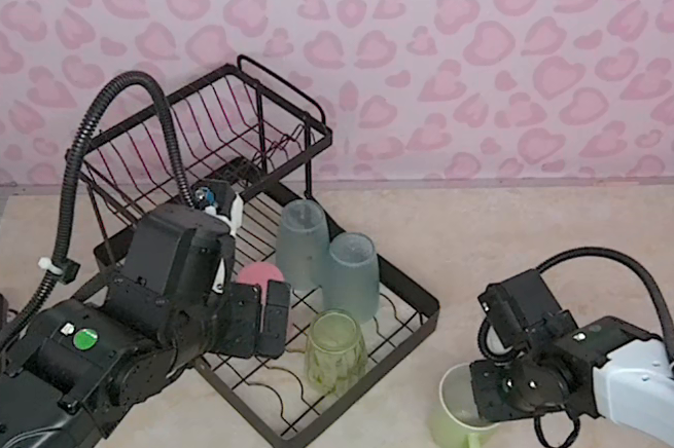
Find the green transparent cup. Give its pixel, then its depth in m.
(337, 345), 0.919 m
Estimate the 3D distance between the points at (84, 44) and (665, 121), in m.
0.868
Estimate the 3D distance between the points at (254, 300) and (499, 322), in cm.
24.9
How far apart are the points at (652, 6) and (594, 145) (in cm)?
24.3
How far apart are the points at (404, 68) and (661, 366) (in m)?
0.633
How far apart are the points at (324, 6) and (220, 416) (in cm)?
55.4
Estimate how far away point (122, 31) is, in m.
1.051
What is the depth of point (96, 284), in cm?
54.8
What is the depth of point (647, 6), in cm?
103.4
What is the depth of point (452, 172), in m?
1.252
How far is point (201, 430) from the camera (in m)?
0.967
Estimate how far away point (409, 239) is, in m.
1.174
